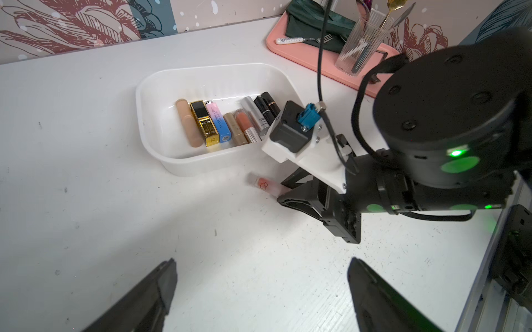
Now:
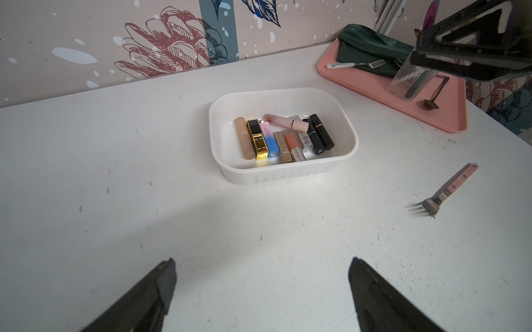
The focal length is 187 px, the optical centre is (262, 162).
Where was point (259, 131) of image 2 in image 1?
[206, 114]
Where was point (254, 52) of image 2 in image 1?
[195, 25]
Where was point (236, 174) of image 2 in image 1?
[178, 165]
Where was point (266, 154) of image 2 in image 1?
[217, 139]
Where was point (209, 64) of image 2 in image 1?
[140, 38]
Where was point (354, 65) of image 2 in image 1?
[303, 40]
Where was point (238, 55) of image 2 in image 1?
[175, 27]
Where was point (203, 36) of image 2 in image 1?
[125, 2]
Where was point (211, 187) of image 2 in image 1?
[151, 184]
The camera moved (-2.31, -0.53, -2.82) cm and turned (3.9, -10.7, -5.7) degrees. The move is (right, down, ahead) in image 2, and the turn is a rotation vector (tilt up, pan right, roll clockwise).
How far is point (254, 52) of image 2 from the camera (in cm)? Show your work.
Match in image 1: (195, 25)
Lens distortion: small, but non-square pixels can throw off triangulation
Depth by eye ≈ 56.8 cm
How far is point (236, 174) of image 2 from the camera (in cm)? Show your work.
Match in image 1: (178, 165)
Lens distortion: small
Without the rotation = (178, 165) rotated by (-3.9, 10.7, 5.7) degrees = (216, 171)
Parallax in x = 216 - 236 = -20 px
Pixels from centre = 216 - 262 = -46 px
Depth = (focal length * move right - pixels from centre * move ahead) / parallax = (187 * (-2.31) - (-46) * (-2.82)) / (-20) = (-431.97 - 129.72) / (-20) = -561.69 / (-20) = 28.1 cm
